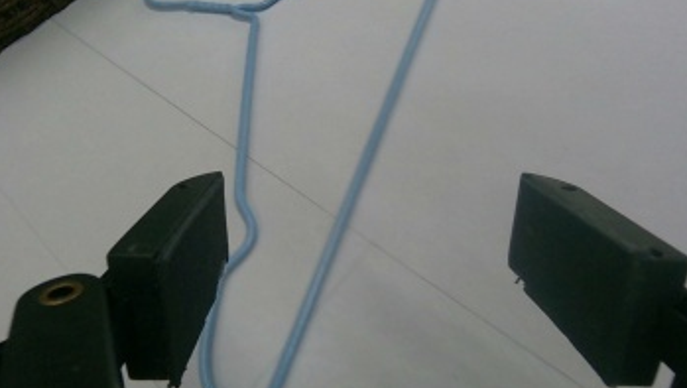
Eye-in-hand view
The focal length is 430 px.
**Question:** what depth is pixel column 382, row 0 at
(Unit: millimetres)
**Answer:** 250mm

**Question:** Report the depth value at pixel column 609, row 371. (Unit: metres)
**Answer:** 0.076m

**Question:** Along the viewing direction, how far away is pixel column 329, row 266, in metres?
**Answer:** 0.172m

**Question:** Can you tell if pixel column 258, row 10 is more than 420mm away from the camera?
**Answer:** no

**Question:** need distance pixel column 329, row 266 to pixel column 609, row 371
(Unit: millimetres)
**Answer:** 109mm

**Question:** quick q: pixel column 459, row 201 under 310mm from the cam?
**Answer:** yes

